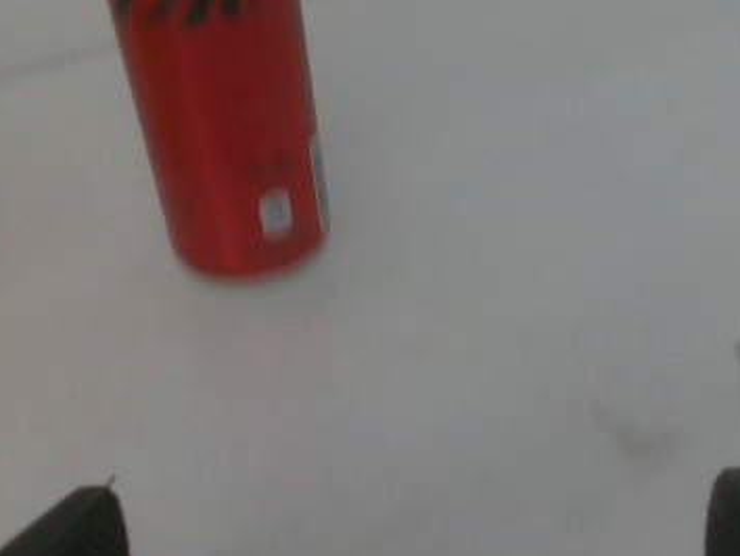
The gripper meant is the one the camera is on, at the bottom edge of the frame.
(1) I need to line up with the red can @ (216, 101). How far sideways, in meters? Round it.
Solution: Left by 0.05 meters.
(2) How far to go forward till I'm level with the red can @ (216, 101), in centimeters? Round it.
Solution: 17 centimeters.
